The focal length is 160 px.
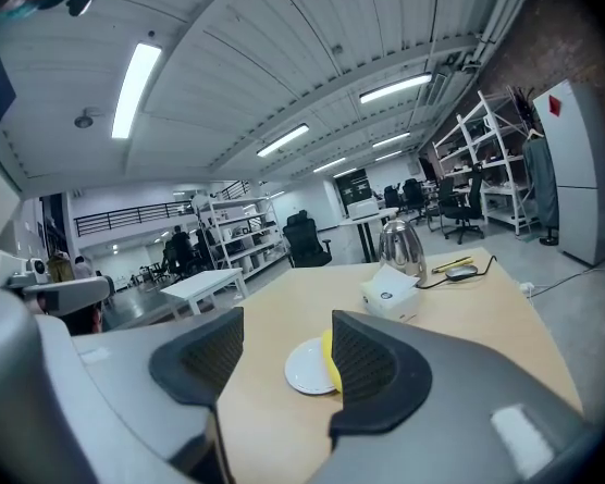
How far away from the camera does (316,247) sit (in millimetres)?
2538

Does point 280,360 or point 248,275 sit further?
point 248,275

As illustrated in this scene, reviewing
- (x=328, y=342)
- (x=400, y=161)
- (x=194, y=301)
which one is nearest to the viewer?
(x=328, y=342)

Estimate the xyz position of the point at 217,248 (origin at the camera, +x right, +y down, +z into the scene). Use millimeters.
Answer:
(-2087, 179, 3704)

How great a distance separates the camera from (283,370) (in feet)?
1.090

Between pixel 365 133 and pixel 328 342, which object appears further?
pixel 365 133

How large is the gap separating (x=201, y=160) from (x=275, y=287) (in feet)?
11.809

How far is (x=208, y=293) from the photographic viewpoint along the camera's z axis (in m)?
1.170

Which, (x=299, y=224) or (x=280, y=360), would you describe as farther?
(x=299, y=224)

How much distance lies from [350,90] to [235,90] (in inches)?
77.02

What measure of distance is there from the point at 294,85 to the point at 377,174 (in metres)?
4.094

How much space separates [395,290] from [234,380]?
0.446m

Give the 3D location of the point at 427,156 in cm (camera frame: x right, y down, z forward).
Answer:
(392.7, -257.7, 411.1)

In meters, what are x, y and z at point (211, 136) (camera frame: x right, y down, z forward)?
(-1.586, -1.873, 2.313)

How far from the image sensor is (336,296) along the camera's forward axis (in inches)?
23.99

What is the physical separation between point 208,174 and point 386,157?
17.471 ft

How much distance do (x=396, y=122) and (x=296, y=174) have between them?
11.191 feet

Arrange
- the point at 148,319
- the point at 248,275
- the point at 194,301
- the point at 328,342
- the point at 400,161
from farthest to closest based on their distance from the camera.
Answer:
the point at 400,161
the point at 248,275
the point at 148,319
the point at 194,301
the point at 328,342

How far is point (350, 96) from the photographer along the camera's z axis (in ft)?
7.659

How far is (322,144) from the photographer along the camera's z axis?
398.2 centimetres

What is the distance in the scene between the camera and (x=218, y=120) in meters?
1.972

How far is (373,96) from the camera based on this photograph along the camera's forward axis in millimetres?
1910

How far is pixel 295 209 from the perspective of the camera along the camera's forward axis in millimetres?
5571
